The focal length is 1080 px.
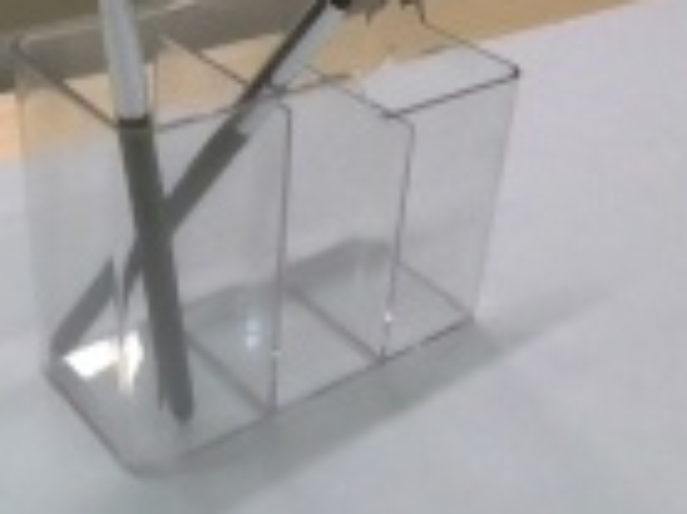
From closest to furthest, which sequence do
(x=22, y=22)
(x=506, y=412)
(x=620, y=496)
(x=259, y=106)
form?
1. (x=259, y=106)
2. (x=620, y=496)
3. (x=506, y=412)
4. (x=22, y=22)

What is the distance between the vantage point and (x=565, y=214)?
40.6cm

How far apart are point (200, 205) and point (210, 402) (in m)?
0.062

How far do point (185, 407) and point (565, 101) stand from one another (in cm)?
27.9

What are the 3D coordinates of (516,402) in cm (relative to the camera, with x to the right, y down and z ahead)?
(4.9, 4.1, 31.5)

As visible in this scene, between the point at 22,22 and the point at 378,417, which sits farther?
the point at 22,22

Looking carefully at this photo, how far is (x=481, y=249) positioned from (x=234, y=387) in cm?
9.1

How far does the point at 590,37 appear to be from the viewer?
55.5 centimetres

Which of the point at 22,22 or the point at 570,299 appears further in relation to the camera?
the point at 22,22

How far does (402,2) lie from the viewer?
1.062ft

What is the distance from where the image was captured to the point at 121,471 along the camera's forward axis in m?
0.279

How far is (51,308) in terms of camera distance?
0.938 feet

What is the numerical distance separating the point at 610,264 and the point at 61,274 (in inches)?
7.76

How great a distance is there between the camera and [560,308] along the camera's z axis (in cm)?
35.6

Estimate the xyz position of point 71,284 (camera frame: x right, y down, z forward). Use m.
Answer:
(-0.070, 0.007, 0.269)

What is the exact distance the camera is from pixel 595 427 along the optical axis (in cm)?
30.9

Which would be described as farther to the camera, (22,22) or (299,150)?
(22,22)

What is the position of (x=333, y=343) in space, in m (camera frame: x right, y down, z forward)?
(-0.003, 0.024, 0.301)

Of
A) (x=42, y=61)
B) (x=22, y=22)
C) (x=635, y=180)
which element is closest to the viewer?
(x=42, y=61)

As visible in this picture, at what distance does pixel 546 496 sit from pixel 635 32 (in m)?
0.349

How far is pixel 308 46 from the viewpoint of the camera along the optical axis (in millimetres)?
237

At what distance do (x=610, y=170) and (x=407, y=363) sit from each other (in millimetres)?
157

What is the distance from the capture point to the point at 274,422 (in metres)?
0.299
